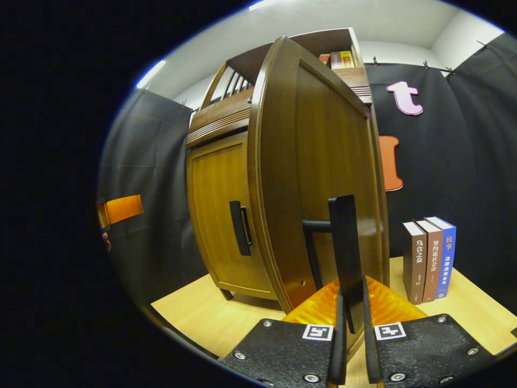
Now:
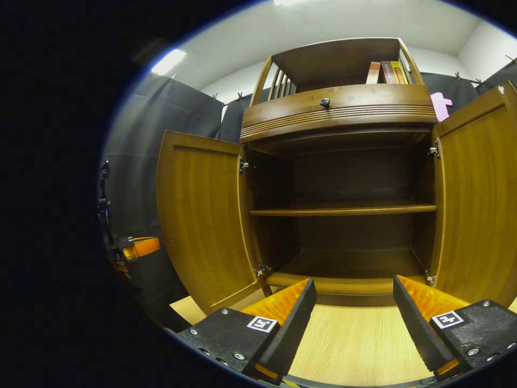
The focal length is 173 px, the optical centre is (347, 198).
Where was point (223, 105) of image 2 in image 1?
[192, 111]
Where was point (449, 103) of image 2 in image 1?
[413, 91]
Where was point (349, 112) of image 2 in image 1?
hidden
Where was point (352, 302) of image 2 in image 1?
hidden
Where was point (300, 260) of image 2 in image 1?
hidden
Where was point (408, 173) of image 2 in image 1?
hidden
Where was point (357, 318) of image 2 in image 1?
hidden
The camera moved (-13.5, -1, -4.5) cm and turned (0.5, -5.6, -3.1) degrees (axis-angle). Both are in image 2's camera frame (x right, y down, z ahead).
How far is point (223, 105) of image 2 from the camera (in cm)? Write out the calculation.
Same point in image 1: (192, 111)
Lens distortion: too large to triangulate
Depth by eye ≈ 107.9 cm
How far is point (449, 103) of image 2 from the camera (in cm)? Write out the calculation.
Same point in image 1: (413, 91)
Lens distortion: too large to triangulate
Depth by eye ≈ 84.3 cm
